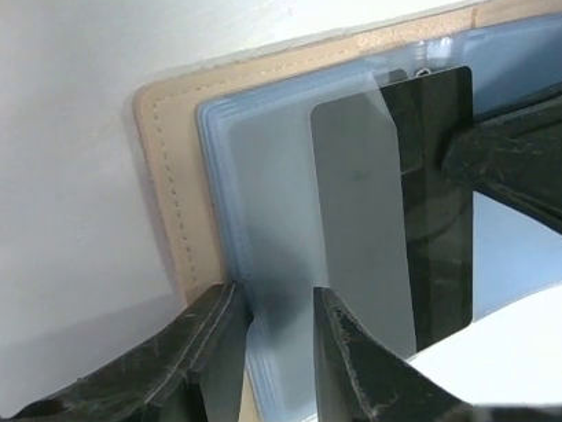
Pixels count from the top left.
how much behind the surface at (51,226) is the surface at (275,178)
I need it in inches. Answer in JSON. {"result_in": 0.8}
What distance is the surface at (204,17) from the camera at? I need it in inches. Answer in JSON. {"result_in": 5.2}
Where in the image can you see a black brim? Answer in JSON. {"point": null}
What's the depth of the dark card in this frame? I need it in inches. Answer in JSON. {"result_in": 6.8}
